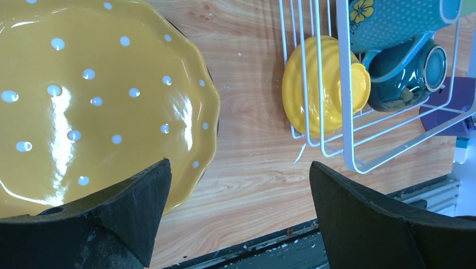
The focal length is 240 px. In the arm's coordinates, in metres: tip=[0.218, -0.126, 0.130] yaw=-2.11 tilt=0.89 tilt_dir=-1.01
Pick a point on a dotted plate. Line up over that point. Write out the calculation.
Dotted plate: at (95, 101)
Going straight down, the gripper lands at: (189, 143)
Error right in the picture ≈ -0.077 m
Error up in the picture ≈ 0.039 m
Picture right, in the arm's axes = (cos(yaw), sin(yaw)) = (cos(-2.11), sin(-2.11)) = (-0.513, -0.858)
Picture up, in the arm's axes = (-sin(yaw), cos(yaw)) = (0.858, -0.513)
Move = error right × picture right + error up × picture up = -0.077 × (-0.513, -0.858) + 0.039 × (0.858, -0.513) = (0.073, 0.046) m
Target = tip + move = (0.218, -0.126) + (0.073, 0.046) = (0.291, -0.080) m
Length of the move = √(0.073² + 0.046²) = 0.086 m
Lined up before moving (within 0.02 m)? 0.086 ≥ 0.02, so no
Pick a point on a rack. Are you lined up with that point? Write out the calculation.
Rack: at (344, 84)
Going straight down, the gripper lands at: (189, 143)
Error right in the picture ≈ 0.104 m
Error up in the picture ≈ 0.056 m
Picture right, in the arm's axes = (cos(yaw), sin(yaw)) = (cos(-2.11), sin(-2.11)) = (-0.513, -0.858)
Picture up, in the arm's axes = (-sin(yaw), cos(yaw)) = (0.858, -0.513)
Move = error right × picture right + error up × picture up = 0.104 × (-0.513, -0.858) + 0.056 × (0.858, -0.513) = (-0.005, -0.118) m
Target = tip + move = (0.218, -0.126) + (-0.005, -0.118) = (0.213, -0.244) m
Length of the move = √((-0.005)² + (-0.118)²) = 0.118 m
Lined up (within 0.02 m)? 0.118 ≥ 0.02, so no
